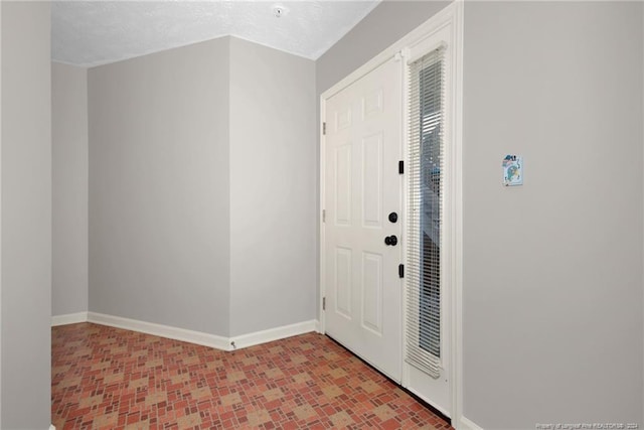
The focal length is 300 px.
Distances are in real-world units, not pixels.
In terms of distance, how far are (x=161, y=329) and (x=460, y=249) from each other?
2.77 meters

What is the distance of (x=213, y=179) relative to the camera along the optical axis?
2730 millimetres

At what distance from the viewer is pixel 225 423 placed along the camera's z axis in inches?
68.0

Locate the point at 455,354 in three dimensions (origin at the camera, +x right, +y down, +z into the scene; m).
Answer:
(0.72, 0.76, 1.65)

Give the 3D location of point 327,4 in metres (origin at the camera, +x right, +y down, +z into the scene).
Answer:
(0.04, -1.55, 2.24)

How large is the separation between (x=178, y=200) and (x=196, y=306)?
997 mm

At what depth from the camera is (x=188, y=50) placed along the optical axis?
9.23 ft

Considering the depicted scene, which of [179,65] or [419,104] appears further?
[179,65]

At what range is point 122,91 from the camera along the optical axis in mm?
3098

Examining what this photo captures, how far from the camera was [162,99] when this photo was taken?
115 inches

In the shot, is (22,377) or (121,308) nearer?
(22,377)

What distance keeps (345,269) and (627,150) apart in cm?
194

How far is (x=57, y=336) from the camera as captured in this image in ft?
9.47

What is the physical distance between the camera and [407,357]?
2.00 metres

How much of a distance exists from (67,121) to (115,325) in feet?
7.24

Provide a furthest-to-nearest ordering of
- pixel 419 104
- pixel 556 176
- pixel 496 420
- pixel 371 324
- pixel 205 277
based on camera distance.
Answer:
pixel 205 277
pixel 371 324
pixel 419 104
pixel 496 420
pixel 556 176

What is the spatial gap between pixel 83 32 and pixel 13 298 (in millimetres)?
2453

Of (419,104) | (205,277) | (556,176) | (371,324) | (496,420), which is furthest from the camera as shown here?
(205,277)

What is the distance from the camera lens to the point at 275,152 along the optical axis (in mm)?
2898

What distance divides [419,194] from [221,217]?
5.60 feet

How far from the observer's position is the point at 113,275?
315 cm

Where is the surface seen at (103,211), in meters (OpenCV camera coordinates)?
(-2.30, -0.03, 3.20)

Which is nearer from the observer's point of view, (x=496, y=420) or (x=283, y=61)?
(x=496, y=420)
